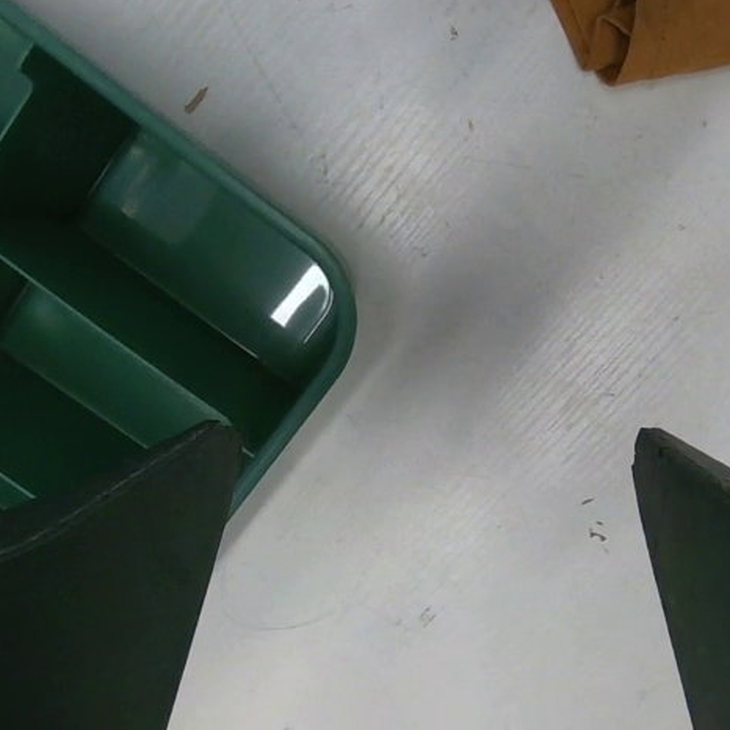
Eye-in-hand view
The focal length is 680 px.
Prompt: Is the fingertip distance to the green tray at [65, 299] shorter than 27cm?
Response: Yes.

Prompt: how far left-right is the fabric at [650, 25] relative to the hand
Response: Estimate: 71mm to the right.

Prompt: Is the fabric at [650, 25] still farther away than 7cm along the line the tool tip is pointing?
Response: Yes.

